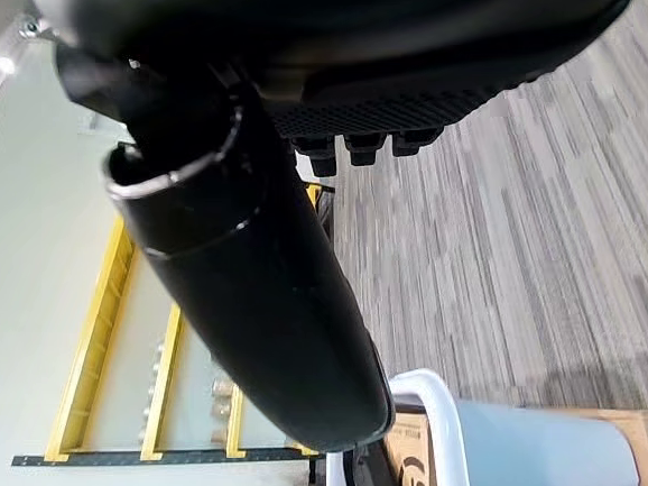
Prompt: What distance is the point at (520, 314) from the camera at? Use centimetres.
Response: 80.5 cm

Prompt: From where this photo was taken, how far away is the point at (579, 327)? Use centimetres.
Response: 66.6 cm

Prompt: Not the pixel distance, the real one: how far is the point at (387, 422) from the point at (520, 314)? Use centimetres.
Response: 86.4 cm

Prompt: Let me know the depth of the point at (387, 422). Use centimetres.
Response: 8.4 cm

Prompt: distance camera the point at (646, 350)
Use centimetres.
Response: 54.8 cm

